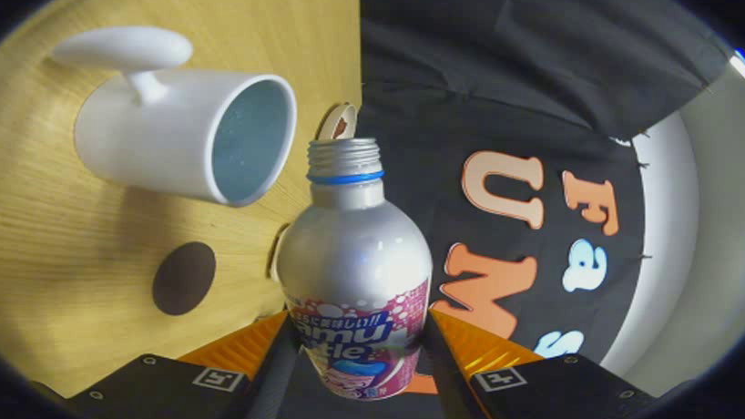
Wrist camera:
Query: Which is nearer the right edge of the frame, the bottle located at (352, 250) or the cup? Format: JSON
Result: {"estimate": "the bottle"}
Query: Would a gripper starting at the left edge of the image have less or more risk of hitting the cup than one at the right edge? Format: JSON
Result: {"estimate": "more"}
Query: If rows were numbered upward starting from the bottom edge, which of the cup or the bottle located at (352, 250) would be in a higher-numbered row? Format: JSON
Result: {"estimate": "the cup"}
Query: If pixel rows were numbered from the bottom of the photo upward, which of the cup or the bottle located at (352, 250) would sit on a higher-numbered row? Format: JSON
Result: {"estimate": "the cup"}
